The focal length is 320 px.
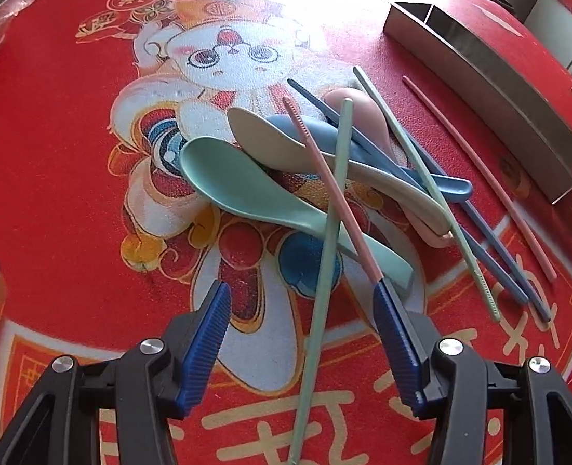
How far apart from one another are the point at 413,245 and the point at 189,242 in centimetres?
13.0

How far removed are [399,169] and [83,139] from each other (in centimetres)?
21.3

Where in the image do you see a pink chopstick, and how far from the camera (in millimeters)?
[333, 195], 149 millimeters

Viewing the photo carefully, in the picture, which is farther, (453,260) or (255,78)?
(255,78)

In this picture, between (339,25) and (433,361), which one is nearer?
(433,361)

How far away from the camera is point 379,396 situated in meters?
0.14

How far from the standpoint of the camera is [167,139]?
19.3cm

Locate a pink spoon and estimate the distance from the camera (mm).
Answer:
(370, 111), 206 mm

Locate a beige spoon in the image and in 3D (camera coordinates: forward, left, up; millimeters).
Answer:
(266,137), at (167, 11, 51)

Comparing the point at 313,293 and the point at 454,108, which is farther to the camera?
the point at 454,108

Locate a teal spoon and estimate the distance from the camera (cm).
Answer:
(224, 179), 16.9 cm

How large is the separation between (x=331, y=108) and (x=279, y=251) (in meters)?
0.11

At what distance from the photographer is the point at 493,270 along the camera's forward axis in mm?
173

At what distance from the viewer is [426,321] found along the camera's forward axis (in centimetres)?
9.0

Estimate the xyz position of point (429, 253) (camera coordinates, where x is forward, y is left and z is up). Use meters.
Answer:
(0.182, -0.088, -0.014)

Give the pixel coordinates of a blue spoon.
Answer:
(327, 136)

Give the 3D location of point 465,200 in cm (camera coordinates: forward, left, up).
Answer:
(18.1, -11.5, 1.8)

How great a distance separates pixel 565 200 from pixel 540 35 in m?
1.84

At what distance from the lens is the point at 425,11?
0.990 ft

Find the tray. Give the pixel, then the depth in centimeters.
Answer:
(500, 101), 22.3 centimeters

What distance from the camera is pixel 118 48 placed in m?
0.23

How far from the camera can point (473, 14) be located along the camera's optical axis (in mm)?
421

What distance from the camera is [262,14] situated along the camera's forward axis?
28.2 cm
